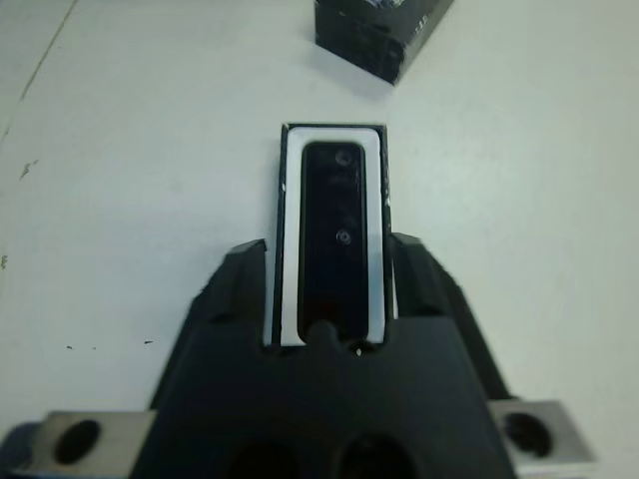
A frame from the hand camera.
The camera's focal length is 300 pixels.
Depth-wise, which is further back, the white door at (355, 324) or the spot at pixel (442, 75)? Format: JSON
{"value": null}

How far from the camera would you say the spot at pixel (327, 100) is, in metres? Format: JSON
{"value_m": 0.162}

